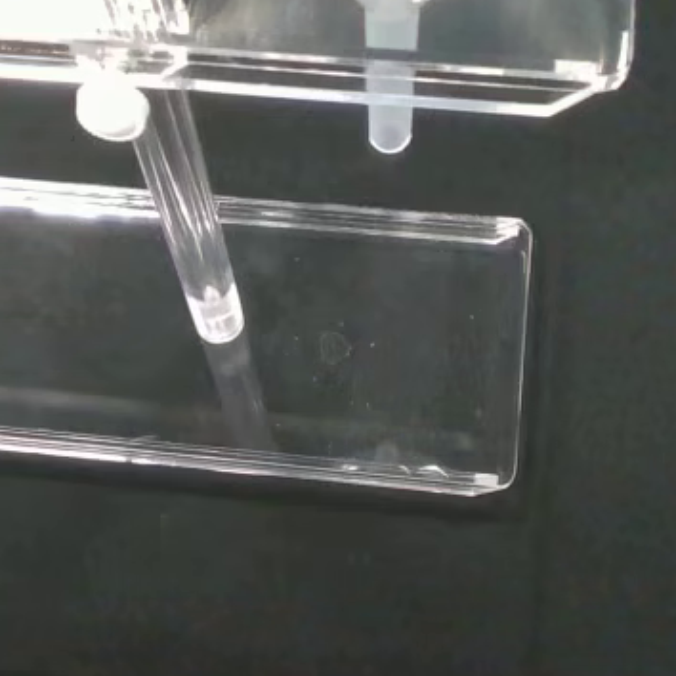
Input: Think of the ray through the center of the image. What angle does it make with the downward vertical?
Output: 26°
